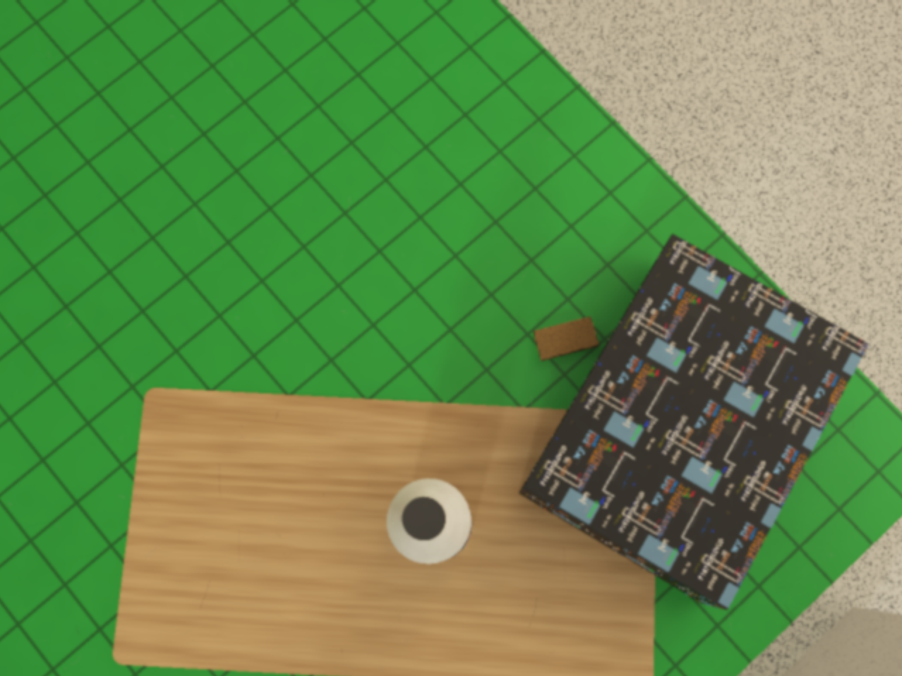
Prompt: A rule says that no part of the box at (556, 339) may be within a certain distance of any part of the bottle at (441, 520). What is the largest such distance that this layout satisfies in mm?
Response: 148

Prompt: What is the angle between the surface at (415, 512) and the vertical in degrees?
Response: 90

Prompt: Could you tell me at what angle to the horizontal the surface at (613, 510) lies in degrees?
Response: 0

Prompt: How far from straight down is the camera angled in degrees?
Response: 13

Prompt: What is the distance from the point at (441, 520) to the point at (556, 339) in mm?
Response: 277

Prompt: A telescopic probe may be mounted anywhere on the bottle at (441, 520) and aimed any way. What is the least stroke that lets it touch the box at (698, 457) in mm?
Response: 47

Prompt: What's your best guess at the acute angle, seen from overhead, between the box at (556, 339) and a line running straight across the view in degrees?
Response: 14

